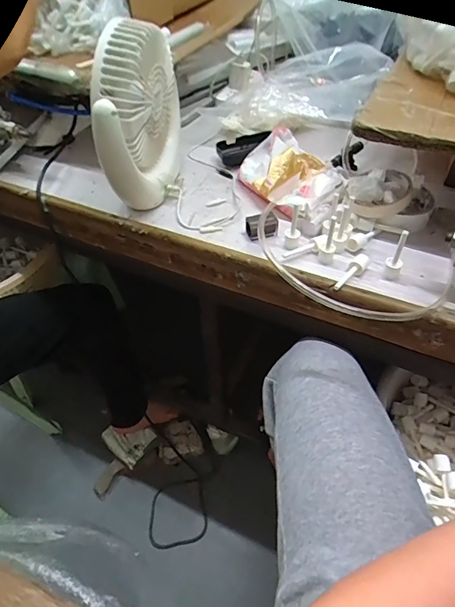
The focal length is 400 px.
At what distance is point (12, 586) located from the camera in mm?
526

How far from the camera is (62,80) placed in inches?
22.93

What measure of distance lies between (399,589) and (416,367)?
29.2 centimetres

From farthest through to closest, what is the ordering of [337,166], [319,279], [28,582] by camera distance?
[337,166]
[28,582]
[319,279]

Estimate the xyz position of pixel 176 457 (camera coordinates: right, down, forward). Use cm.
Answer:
(-13.1, 39.9, 103.3)

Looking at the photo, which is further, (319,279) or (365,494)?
(319,279)

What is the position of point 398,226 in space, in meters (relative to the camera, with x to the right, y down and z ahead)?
(0.227, -0.102, 0.532)

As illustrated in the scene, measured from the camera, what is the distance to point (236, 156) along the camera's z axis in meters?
0.657

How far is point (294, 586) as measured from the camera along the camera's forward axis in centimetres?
37.6

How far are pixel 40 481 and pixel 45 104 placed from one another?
3.279ft

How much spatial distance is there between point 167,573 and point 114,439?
321 mm

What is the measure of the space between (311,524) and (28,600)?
0.404 metres

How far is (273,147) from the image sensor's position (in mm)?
587

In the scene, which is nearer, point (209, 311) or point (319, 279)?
point (319, 279)

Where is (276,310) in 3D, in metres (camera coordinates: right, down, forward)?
(0.064, 0.009, 0.529)

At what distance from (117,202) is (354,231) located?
340mm

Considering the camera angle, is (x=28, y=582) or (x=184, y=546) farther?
(x=184, y=546)

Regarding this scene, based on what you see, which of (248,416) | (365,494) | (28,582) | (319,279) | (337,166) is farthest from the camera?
(248,416)

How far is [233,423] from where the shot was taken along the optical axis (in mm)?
904

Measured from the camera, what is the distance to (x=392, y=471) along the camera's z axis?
1.351ft

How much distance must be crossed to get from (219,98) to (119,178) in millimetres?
388

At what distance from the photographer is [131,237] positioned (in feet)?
1.838

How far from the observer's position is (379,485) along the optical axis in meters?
0.393
